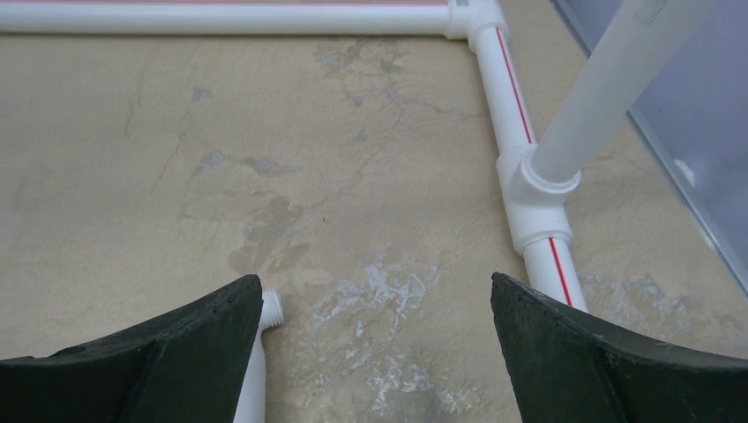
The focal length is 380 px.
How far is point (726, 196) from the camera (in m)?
0.288
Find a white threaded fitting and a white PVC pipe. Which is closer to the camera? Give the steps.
White threaded fitting: pixel (271, 317), depth ~ 19.9 cm
White PVC pipe: pixel (653, 25), depth ~ 13.2 cm
Depths: 13.2 < 19.9
Closer to the camera: white PVC pipe
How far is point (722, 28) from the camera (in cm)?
28.4
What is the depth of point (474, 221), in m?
0.251
